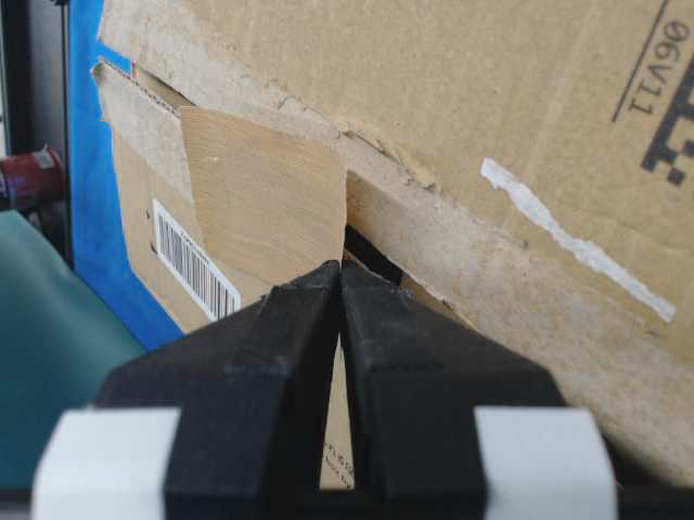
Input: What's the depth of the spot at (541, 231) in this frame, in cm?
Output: 13.4 centimetres.
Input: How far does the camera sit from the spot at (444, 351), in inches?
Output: It's about 3.3 inches away.
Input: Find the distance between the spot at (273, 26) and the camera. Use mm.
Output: I'd say 185 millimetres.
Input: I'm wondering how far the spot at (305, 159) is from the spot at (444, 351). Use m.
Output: About 0.103 metres apart.
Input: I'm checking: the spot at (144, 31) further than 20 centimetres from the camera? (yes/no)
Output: Yes
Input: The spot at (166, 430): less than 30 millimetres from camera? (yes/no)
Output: No
